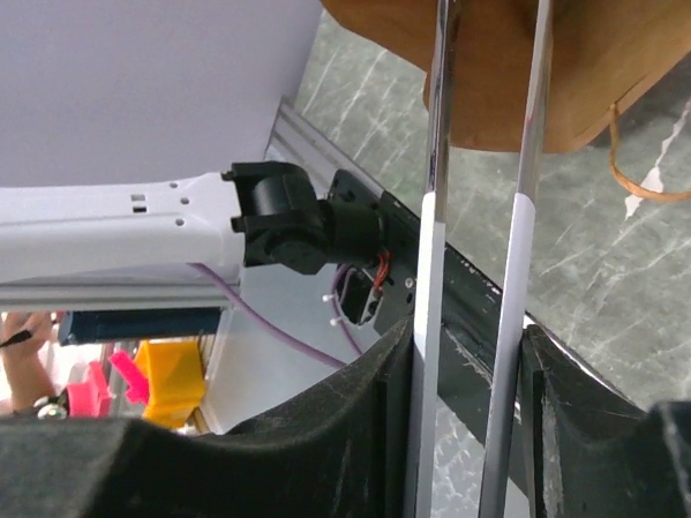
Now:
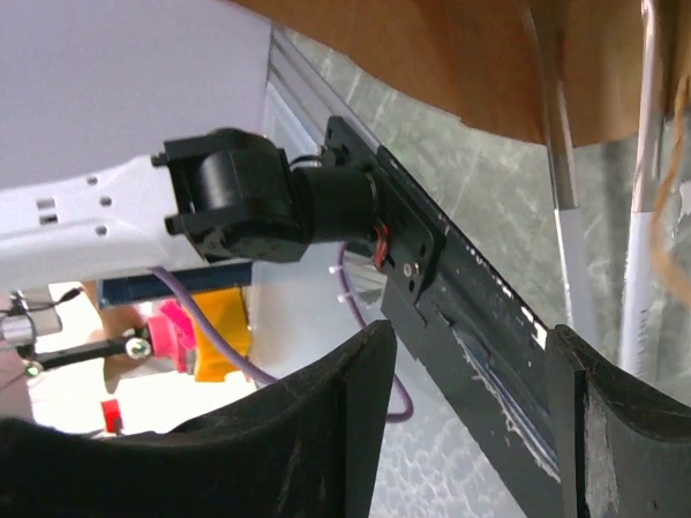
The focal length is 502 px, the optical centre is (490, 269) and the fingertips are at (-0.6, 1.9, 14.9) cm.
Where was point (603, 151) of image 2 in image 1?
[572, 181]
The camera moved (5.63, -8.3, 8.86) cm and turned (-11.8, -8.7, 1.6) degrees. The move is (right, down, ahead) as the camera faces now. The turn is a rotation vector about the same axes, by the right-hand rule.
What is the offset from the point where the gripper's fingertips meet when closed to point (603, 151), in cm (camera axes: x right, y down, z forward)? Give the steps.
In image 1: (572, 181)
Lens distortion: small
Without the rotation = (572, 181) rotated by (11.8, 8.7, -1.6) degrees = (657, 59)
Parallax in y = 59 - 151 = -92 px
Pixels from centre = 59 - 269 = -210 px
Depth = (focal length * move down - pixels from centre * move ahead) / parallax = (502 * (-8.3) - (-210) * 8.86) / (-92) = (-4166.6 - (-1860.6)) / (-92) = -2306 / (-92) = 25.1 cm
Right of the camera = (x - centre x) * depth / focal length = (603 - 490) * 25.1 / 502 = 5.7 cm
Down from the camera = (y - centre y) * depth / focal length = (151 - 269) * 25.1 / 502 = -5.9 cm
From the fingertips = (right, down, depth) - fingertips = (5.7, -5.9, 25.1) - (-0.6, 1.9, 14.9) = (6.3, -7.8, 10.2) cm
If I closed now, would that point be between the fingertips? no
